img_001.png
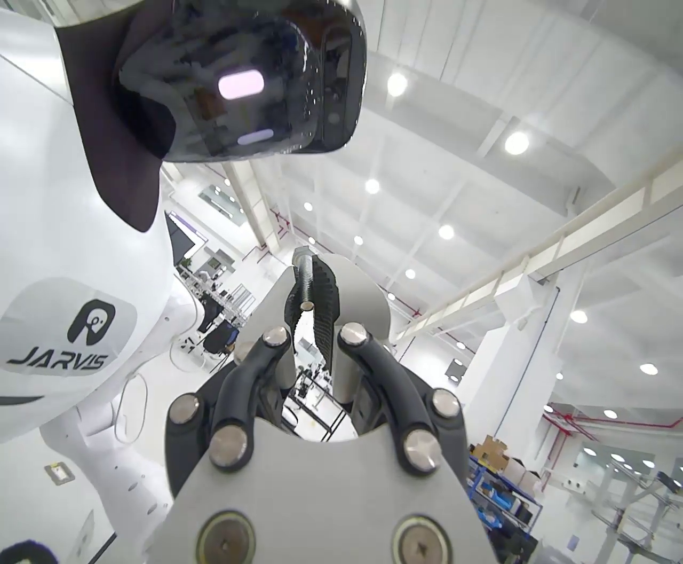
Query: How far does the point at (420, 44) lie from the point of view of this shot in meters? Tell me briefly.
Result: Looks like 2.91m.
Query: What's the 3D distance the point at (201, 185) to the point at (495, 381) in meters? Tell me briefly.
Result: I'd say 8.70m.
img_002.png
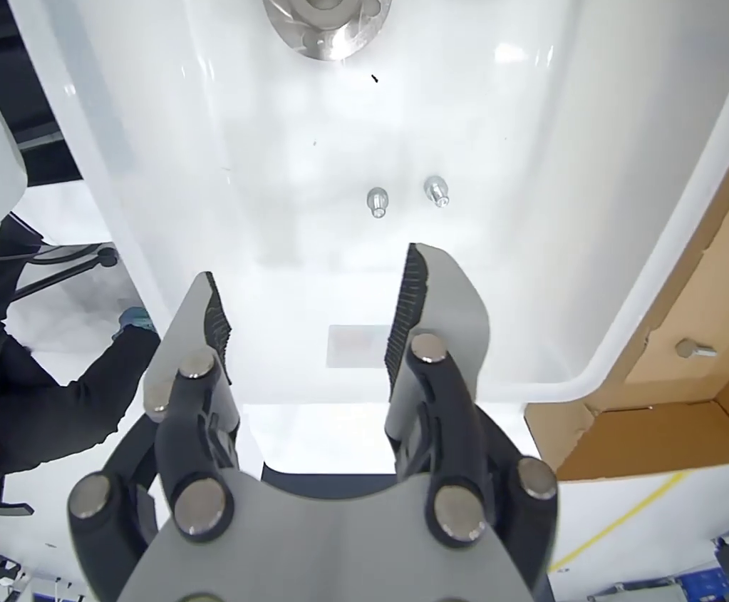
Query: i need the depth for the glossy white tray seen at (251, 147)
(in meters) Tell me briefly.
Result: Looks like 0.18m.
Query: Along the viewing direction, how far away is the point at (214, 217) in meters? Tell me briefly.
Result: I'd say 0.20m.
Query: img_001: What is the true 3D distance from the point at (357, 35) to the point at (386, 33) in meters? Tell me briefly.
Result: The distance is about 4.07m.
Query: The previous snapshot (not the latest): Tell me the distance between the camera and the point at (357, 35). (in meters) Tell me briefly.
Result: About 0.20m from the camera.
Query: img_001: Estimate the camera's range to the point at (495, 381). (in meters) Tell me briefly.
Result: Approximately 4.41m.
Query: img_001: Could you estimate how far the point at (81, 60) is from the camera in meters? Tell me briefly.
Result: Around 0.17m.
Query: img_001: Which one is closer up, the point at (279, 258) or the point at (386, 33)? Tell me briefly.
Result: Pretty sure it's the point at (386, 33).
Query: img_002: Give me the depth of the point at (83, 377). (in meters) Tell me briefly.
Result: Looks like 0.84m.
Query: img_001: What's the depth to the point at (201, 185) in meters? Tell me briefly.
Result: Roughly 7.56m from the viewpoint.
